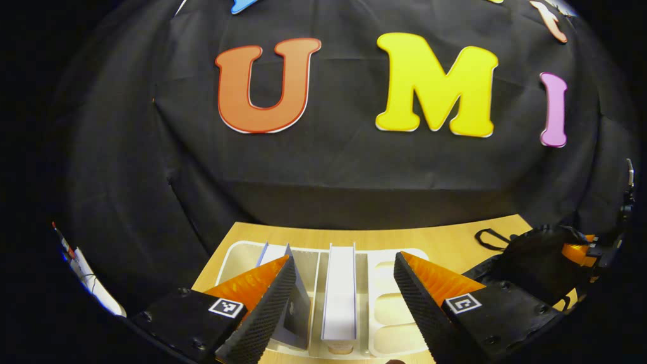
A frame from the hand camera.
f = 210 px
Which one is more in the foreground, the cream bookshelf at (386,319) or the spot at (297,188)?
The cream bookshelf at (386,319).
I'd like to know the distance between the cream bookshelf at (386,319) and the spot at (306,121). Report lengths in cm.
48.7 cm.
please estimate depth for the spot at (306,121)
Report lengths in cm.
47.6 cm.
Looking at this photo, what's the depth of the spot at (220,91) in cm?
44.4 cm.
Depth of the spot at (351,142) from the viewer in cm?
49.2 cm.
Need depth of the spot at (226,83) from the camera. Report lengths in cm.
43.3 cm.
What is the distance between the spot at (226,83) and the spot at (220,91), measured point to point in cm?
3.1 cm.
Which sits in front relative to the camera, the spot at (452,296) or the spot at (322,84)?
The spot at (452,296).
